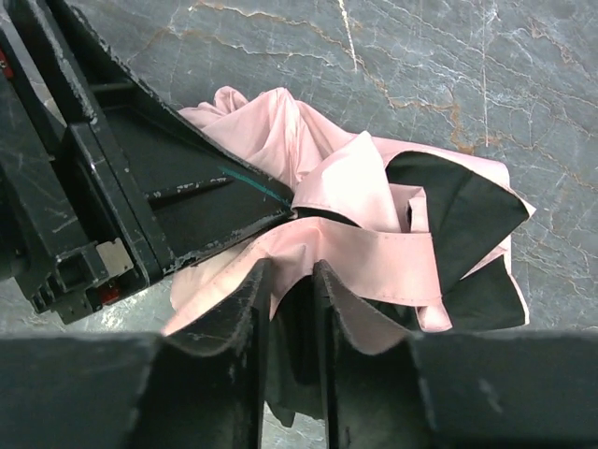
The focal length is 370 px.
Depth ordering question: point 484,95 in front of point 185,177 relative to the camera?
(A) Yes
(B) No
(B)
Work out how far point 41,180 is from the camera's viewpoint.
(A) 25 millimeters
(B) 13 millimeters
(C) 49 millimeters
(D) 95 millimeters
(D)
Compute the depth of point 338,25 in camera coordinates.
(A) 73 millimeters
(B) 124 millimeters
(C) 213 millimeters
(C)
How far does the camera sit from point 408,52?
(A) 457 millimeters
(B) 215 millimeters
(B)
